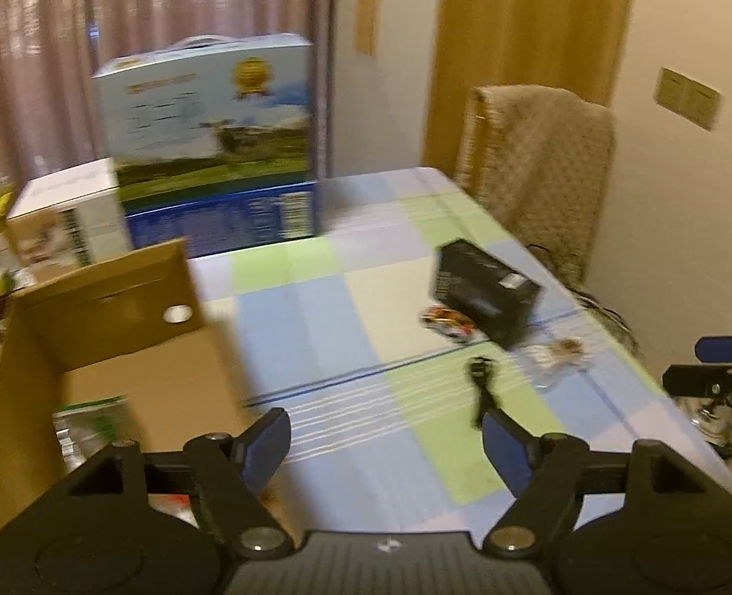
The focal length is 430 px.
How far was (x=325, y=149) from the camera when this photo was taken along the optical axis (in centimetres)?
159.1

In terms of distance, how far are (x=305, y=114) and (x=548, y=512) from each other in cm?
54.8

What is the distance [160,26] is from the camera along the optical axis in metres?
1.109

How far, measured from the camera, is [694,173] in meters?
0.693

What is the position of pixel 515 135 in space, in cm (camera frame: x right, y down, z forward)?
(30.4, -33.8, 80.2)

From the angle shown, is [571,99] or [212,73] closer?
[212,73]

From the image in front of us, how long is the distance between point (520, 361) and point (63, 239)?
2.098 feet

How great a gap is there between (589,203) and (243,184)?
846 millimetres

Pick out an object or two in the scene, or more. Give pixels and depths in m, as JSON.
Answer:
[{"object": "open cardboard box", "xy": [103, 316], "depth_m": 0.408}, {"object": "checked tablecloth", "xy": [343, 316], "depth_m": 0.523}]

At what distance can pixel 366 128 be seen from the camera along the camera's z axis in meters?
1.170

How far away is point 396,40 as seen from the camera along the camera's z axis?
851mm

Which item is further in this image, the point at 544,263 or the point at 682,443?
the point at 544,263

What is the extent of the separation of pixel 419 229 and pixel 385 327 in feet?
0.748

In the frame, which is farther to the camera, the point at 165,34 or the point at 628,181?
the point at 165,34

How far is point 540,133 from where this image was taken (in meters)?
0.815

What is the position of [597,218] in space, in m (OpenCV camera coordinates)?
(0.610, -0.216, 1.003)

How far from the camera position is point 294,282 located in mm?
567

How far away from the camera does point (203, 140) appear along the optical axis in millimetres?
496
